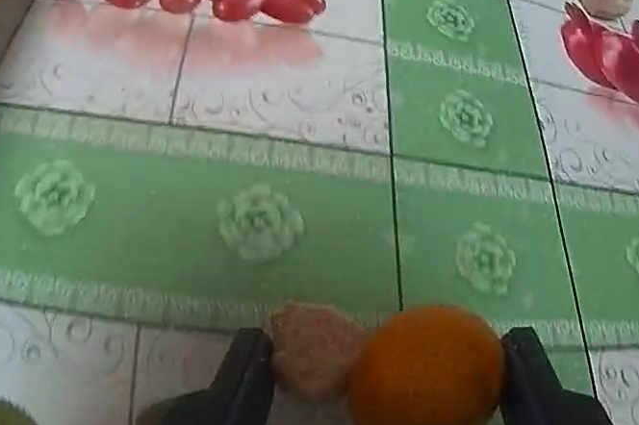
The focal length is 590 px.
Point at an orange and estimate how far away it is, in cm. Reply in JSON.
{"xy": [426, 379], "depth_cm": 10.2}
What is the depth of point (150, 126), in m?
0.16
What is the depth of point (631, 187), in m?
0.21
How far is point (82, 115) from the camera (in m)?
0.15
